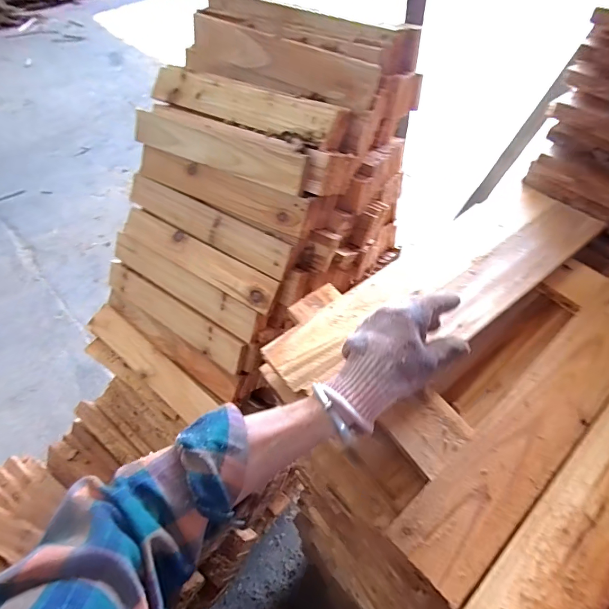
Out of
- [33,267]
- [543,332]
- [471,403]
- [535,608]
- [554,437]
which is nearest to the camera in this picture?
[535,608]

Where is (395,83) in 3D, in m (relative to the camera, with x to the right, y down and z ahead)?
(0.169, -0.410, 0.728)

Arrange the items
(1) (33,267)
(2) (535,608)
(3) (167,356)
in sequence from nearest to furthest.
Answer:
(2) (535,608)
(3) (167,356)
(1) (33,267)

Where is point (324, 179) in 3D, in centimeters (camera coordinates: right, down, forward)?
(3.6, -21.9, 69.0)

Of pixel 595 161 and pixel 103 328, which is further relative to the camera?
pixel 103 328

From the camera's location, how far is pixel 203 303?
2.788 ft

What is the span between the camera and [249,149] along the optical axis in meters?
0.746

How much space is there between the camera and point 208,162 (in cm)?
79.6

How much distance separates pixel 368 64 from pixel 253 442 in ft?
2.117

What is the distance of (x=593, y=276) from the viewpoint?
0.526 m

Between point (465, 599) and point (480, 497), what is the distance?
80 millimetres

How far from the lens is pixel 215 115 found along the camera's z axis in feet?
2.615

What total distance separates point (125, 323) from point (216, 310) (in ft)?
1.103

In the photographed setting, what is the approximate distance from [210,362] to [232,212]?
331 millimetres

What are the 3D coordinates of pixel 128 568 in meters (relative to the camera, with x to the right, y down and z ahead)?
(-0.103, 0.155, 0.230)

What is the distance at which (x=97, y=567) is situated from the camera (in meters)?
0.224

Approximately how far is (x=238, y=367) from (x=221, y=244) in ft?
0.852

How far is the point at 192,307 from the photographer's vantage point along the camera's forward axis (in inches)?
34.46

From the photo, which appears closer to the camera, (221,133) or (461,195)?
(221,133)

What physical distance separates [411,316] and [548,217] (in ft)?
1.278

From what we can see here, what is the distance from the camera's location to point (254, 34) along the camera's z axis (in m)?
0.781

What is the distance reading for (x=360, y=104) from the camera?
69.4 cm

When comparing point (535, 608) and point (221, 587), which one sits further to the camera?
point (221, 587)
